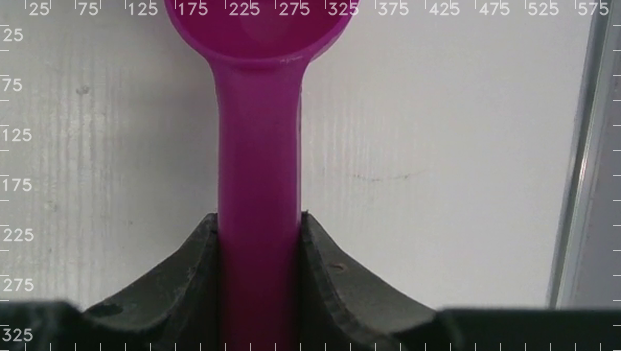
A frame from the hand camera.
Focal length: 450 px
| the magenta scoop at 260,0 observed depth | 132 mm. |
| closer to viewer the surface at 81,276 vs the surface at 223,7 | The surface at 223,7. |
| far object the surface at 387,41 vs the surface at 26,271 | The surface at 387,41. |
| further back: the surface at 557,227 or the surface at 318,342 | The surface at 557,227. |
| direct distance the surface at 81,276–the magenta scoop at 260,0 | 138 mm. |
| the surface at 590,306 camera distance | 292 mm. |
